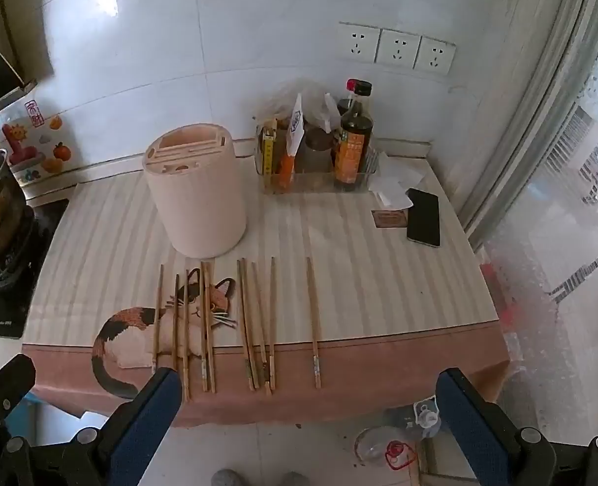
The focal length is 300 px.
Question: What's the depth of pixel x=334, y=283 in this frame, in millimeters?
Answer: 511

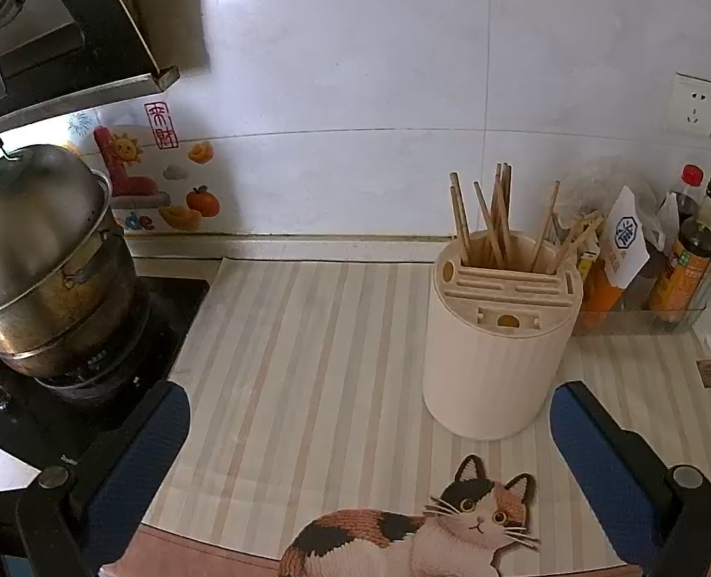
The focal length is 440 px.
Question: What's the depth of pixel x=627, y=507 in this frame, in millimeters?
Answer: 70

